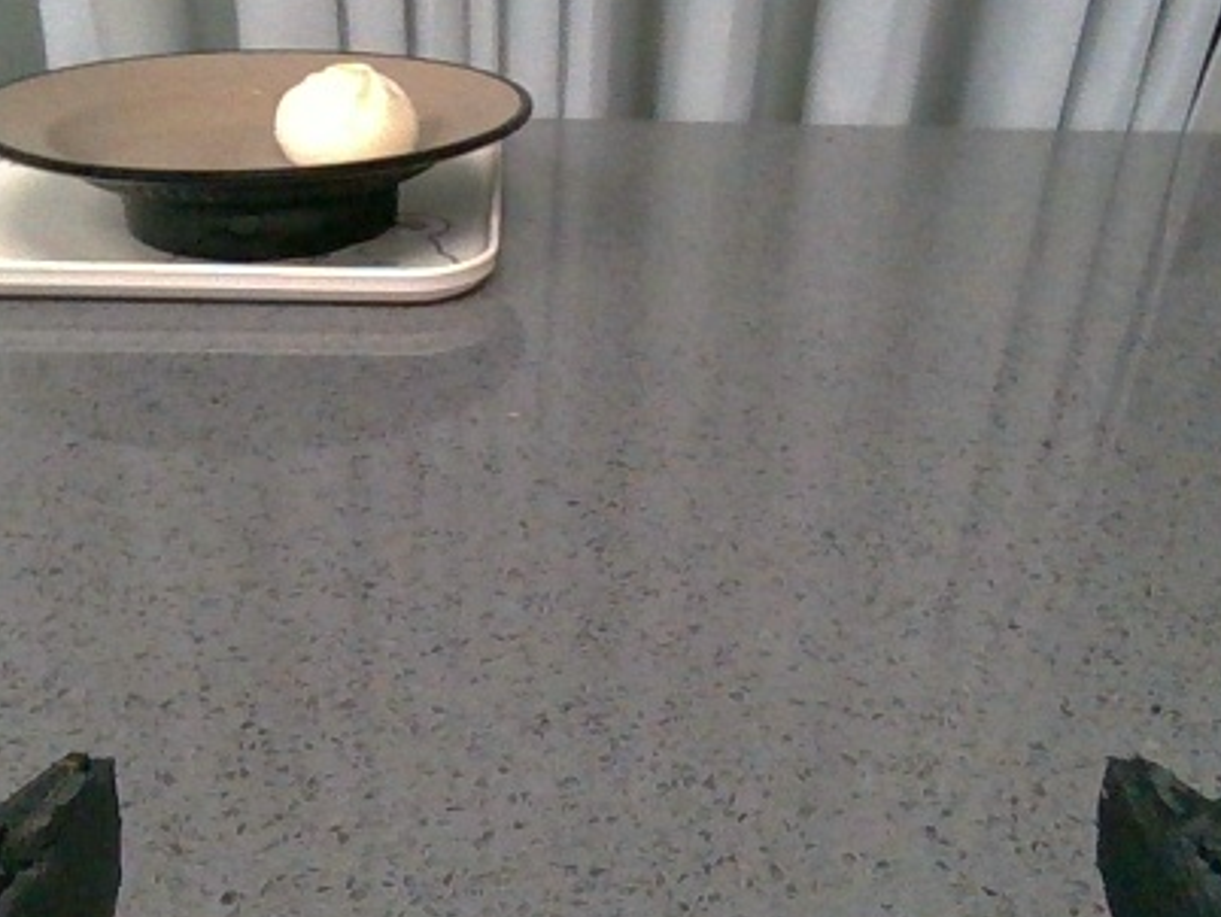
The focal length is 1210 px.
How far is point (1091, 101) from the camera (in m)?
0.69
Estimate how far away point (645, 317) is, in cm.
43.1
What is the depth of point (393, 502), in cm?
31.4
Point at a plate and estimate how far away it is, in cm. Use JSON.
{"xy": [162, 129], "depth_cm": 53.3}
